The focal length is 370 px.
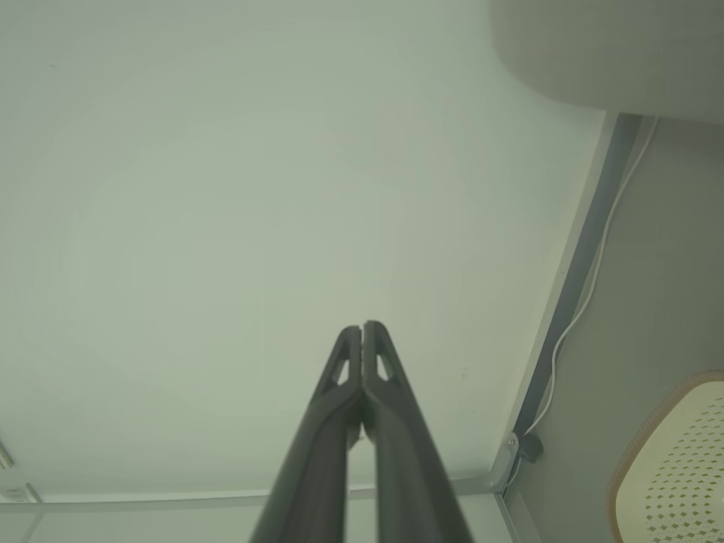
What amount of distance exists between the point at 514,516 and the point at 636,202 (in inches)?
32.10

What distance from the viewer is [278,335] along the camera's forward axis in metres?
0.746

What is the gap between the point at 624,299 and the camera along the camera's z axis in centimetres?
64.8

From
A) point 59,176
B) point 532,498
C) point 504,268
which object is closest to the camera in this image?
point 59,176

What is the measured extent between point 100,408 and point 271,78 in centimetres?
76.5

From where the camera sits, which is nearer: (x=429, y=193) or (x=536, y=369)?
(x=429, y=193)

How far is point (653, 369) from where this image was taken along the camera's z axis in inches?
22.76

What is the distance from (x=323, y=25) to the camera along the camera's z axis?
53.4cm

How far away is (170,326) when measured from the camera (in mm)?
713

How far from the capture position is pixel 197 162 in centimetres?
59.2

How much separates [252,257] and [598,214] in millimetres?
640

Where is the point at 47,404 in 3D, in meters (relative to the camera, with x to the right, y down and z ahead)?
(-0.688, 0.289, 0.765)

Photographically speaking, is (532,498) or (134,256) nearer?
(134,256)

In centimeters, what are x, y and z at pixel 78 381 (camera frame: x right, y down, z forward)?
(-59.8, 22.9, 74.6)

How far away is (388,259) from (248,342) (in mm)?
329

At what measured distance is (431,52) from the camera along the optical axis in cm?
56.2

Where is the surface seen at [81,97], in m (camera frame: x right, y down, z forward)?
(-0.404, -0.251, 0.537)

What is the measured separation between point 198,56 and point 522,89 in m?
0.483

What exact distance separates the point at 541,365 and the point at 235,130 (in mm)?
788

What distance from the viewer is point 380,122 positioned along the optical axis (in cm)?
59.6

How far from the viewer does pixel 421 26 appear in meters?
0.547

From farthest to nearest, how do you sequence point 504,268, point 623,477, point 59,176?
point 504,268 → point 59,176 → point 623,477

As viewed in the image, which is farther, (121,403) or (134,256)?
(121,403)
